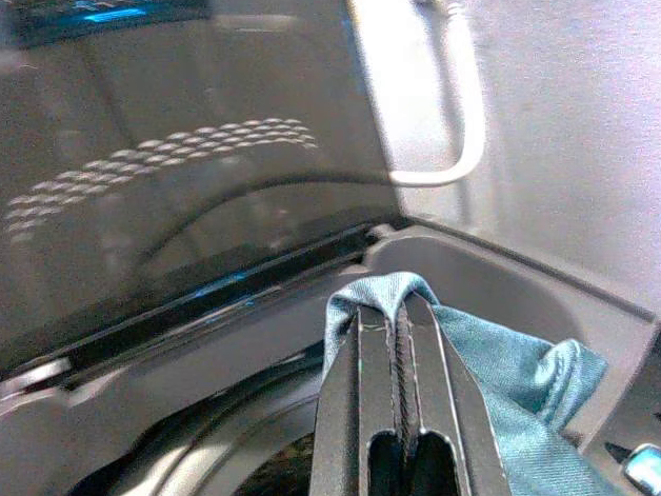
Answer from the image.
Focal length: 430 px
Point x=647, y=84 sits 53.1 cm from the camera.
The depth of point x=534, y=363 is 12.1 cm.
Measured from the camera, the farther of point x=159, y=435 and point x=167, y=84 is point x=159, y=435.
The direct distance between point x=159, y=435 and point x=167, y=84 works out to 32.9 cm.
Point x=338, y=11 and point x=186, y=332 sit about 32.3 cm from each other.
